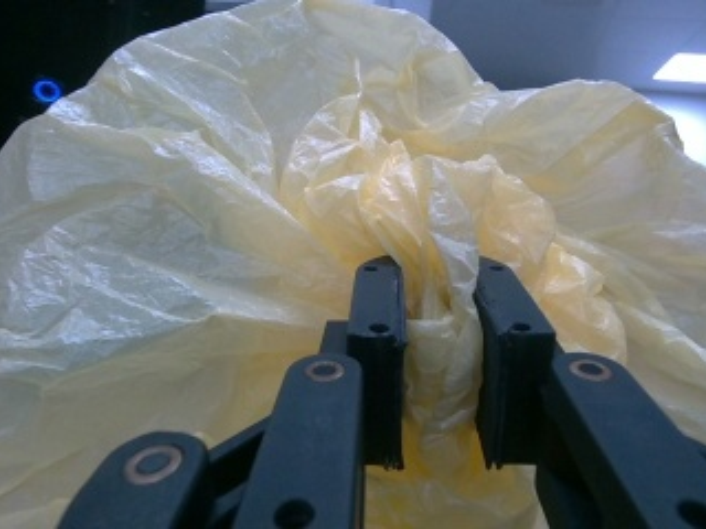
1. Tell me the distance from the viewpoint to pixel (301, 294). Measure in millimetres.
Roughly 144 millimeters.
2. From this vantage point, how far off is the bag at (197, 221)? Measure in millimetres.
About 165 millimeters.
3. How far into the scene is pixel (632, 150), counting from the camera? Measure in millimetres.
I'd estimate 175 millimeters.
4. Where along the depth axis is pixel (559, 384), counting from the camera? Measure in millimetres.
The camera is 70 millimeters from pixel (559, 384).
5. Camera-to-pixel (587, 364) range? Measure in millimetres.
74 millimeters, roughly.
